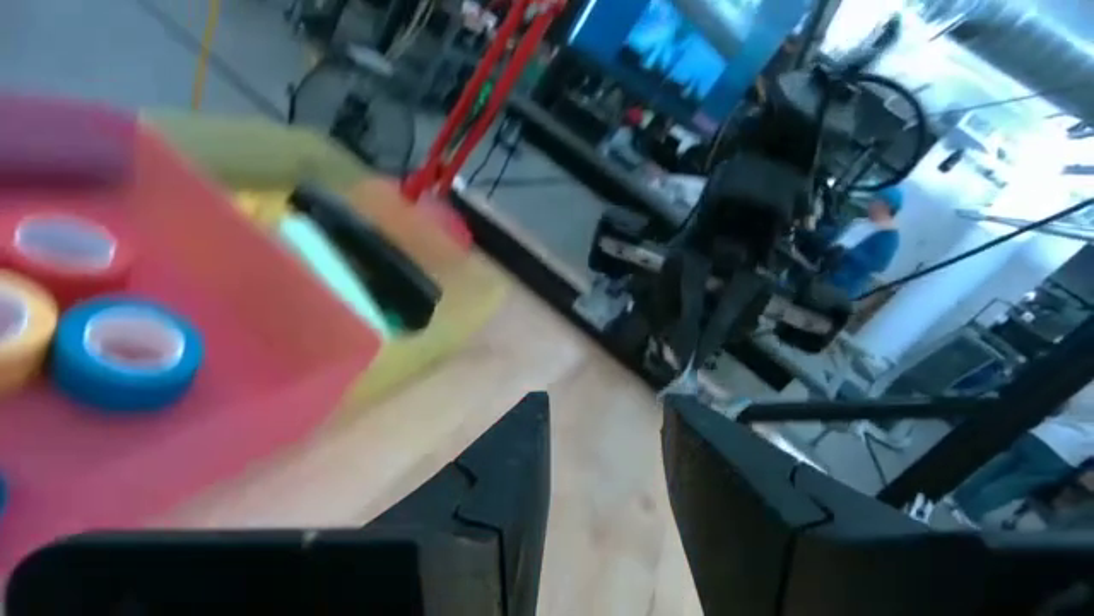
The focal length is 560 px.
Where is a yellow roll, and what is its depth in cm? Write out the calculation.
Position in the image: (28, 307)
Endpoints: (29, 279), (29, 380)
Size in the image = 380 - 279 = 101 px
Real size: about 5.1 cm
Distance = focal length * real size / size in the image = 560 * 5.1 / 101 = 28.3 cm
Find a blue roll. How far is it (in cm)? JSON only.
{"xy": [127, 344], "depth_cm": 28.6}
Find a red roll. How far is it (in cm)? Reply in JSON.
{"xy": [62, 247], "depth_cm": 30.8}
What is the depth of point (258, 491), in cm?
28.8
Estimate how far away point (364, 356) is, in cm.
31.9
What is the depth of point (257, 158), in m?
0.494
